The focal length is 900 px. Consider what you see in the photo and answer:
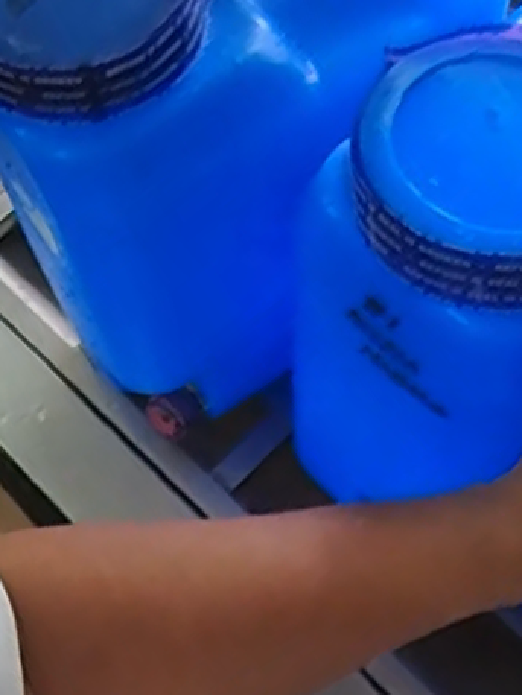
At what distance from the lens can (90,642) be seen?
32.1cm

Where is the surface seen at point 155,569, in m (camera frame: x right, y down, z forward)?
(-0.039, 0.082, 0.339)

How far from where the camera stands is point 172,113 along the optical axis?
438 mm

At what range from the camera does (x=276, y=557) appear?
0.349 m

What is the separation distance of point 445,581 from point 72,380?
0.523m

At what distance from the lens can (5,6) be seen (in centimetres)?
41.2

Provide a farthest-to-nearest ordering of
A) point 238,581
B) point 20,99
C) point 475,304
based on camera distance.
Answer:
point 20,99
point 475,304
point 238,581

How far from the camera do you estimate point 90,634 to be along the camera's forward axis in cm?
32.1

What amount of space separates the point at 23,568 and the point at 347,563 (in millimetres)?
120

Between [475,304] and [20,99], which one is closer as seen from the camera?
[475,304]

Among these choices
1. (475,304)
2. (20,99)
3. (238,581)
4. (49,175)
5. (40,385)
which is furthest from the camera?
(40,385)

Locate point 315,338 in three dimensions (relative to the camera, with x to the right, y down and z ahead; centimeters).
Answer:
(3.5, -0.6, 58.2)

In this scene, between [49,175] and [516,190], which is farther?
[49,175]

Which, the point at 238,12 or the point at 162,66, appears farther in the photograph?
the point at 238,12

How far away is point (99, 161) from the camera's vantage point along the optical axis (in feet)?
1.456

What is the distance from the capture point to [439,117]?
38.2 cm

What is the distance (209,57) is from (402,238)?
0.513 feet

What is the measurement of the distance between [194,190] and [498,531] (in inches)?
9.56

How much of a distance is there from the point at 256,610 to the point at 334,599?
0.030 meters

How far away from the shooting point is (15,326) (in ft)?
2.654

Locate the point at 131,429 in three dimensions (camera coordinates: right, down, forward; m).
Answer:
(-0.112, 0.071, 0.782)

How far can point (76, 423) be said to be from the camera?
0.785m

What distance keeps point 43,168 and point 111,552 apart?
209 millimetres
